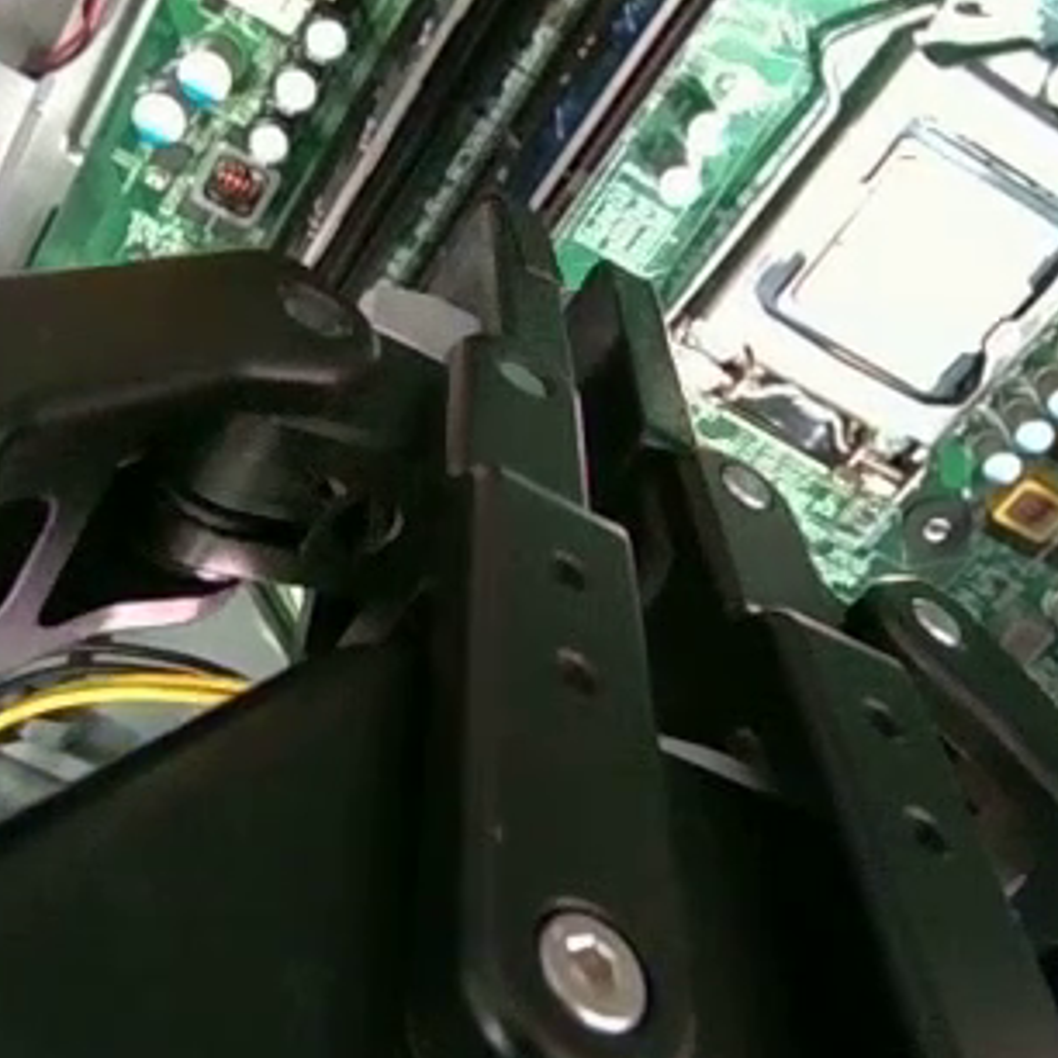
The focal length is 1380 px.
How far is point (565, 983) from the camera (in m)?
0.063
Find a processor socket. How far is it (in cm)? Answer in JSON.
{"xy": [942, 223], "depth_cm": 20.5}
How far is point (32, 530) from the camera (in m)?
0.095
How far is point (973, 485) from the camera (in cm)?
23.3
